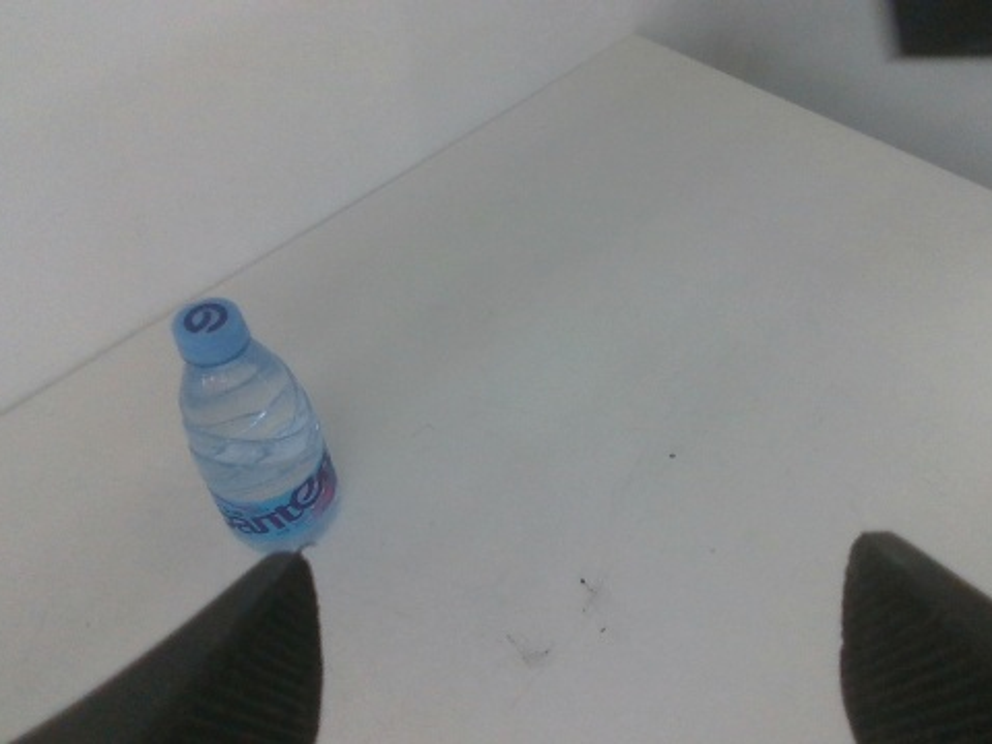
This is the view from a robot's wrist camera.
Query: If the camera pans left, does the bottle at (246, 412) leave the frame later or earlier than whatever is at the centre right now?
Result: later
Query: Would a sleeve tailored to the blue cap at (209, 329) be too loose on the bottle at (246, 412)?
Result: no
